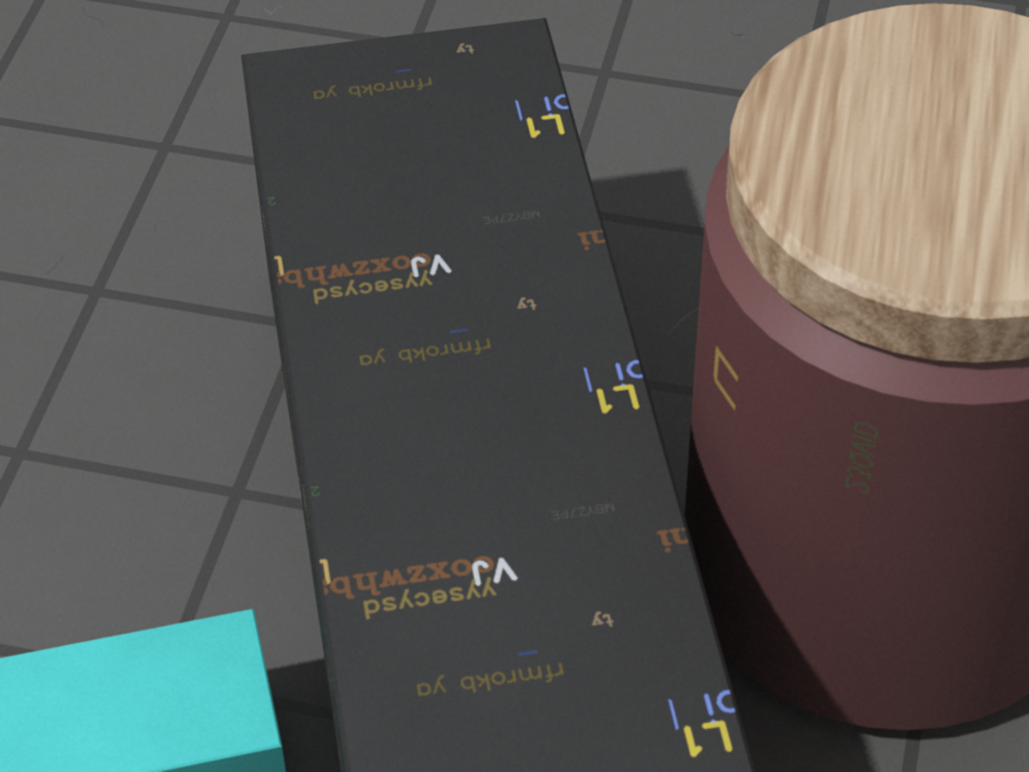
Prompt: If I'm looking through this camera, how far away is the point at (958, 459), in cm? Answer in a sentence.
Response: From where the picture was taken, the point at (958, 459) is about 42.9 centimetres away.

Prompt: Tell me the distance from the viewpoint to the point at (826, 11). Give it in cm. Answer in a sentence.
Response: The range from the camera to the point at (826, 11) is 65.4 centimetres.

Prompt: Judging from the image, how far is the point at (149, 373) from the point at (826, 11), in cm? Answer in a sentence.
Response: As the crow flies, the point at (149, 373) to the point at (826, 11) is 21.4 centimetres.

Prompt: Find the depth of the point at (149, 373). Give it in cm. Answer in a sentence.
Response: The distance from the camera to the point at (149, 373) is 57.0 centimetres.

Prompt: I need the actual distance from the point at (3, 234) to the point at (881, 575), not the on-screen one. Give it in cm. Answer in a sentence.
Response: The distance of the point at (3, 234) from the point at (881, 575) is about 25.4 centimetres.

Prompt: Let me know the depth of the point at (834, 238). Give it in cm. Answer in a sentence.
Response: Relative to the camera, the point at (834, 238) sits at a depth of 41.7 centimetres.

